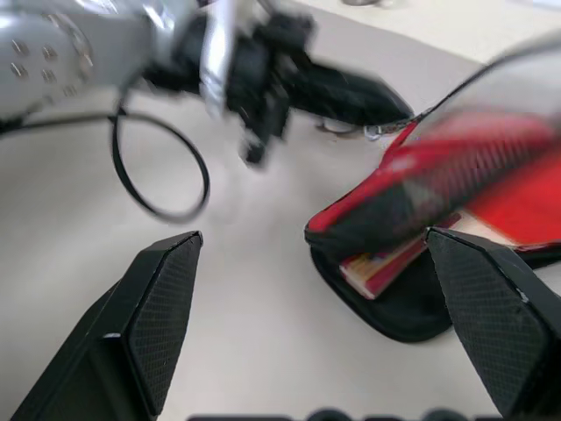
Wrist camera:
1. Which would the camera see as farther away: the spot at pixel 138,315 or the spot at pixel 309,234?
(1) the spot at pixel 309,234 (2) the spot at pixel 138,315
(1) the spot at pixel 309,234
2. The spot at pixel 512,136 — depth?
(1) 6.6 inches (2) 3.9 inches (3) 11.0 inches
(1) 6.6 inches
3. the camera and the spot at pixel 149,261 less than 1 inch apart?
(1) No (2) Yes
(1) No
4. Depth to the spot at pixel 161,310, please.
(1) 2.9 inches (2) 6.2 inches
(1) 2.9 inches
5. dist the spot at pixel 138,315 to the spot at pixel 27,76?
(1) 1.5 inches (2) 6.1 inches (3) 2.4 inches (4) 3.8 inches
(2) 6.1 inches
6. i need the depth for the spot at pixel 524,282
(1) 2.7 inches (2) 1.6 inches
(1) 2.7 inches
